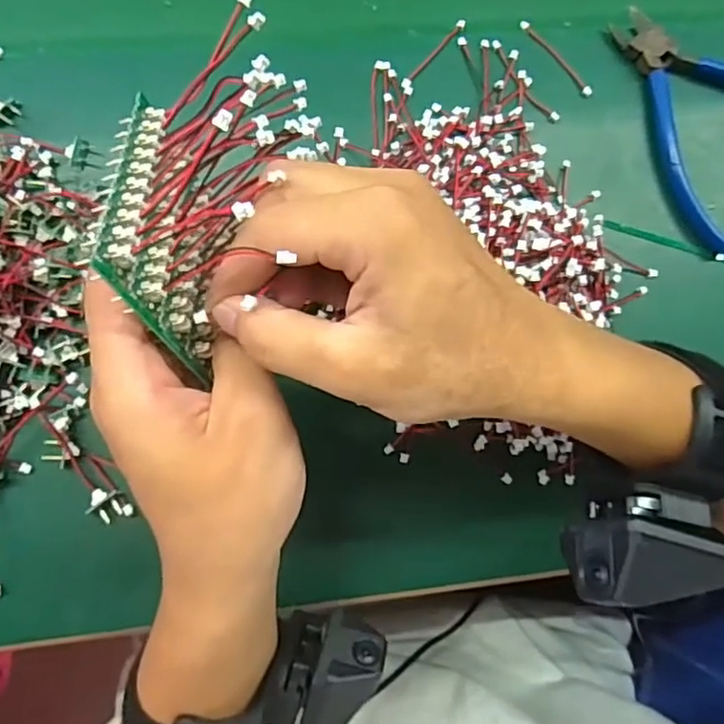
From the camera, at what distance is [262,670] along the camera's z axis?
269 millimetres

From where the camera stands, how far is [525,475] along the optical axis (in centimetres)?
32.5

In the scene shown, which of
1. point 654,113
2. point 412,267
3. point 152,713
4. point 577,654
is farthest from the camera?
point 577,654

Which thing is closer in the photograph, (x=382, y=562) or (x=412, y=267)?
(x=412, y=267)

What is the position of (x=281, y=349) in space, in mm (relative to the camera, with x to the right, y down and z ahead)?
(-25, -4, 200)

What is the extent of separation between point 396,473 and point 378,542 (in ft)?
0.11

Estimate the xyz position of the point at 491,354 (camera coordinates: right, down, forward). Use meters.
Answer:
(0.040, -0.002, 0.193)

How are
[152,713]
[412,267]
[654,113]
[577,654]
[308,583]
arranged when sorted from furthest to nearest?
[577,654]
[654,113]
[308,583]
[152,713]
[412,267]

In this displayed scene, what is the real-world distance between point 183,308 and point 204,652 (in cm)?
12.0

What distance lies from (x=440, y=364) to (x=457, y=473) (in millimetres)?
148

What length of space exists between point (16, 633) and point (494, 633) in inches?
11.24

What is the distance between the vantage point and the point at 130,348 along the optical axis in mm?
213

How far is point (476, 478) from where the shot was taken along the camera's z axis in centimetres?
32.7

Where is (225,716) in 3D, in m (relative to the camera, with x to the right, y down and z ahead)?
(-0.052, 0.136, 0.256)

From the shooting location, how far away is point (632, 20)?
1.142ft

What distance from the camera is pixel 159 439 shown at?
0.21 metres

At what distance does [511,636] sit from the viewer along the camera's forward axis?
43.6cm

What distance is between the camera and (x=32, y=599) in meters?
0.32

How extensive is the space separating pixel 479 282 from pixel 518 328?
20mm

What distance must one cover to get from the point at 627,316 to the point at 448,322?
0.612 ft

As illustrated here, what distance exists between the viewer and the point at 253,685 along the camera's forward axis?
264mm

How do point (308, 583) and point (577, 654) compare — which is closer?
point (308, 583)

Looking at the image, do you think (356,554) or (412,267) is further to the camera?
(356,554)
